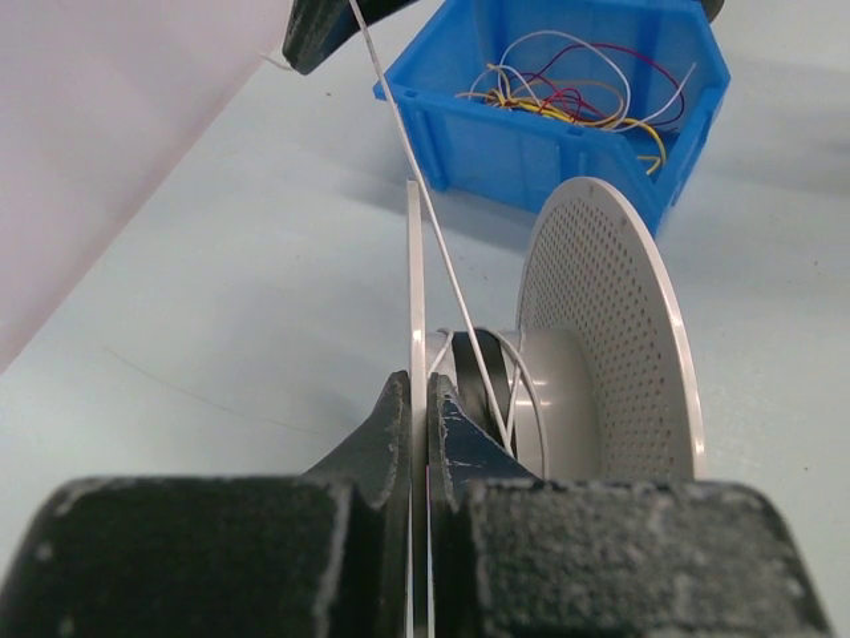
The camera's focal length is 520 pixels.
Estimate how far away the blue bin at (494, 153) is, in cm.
40.6
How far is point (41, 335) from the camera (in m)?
0.522
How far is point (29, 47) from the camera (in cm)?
46.4
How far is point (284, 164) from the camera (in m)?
0.567
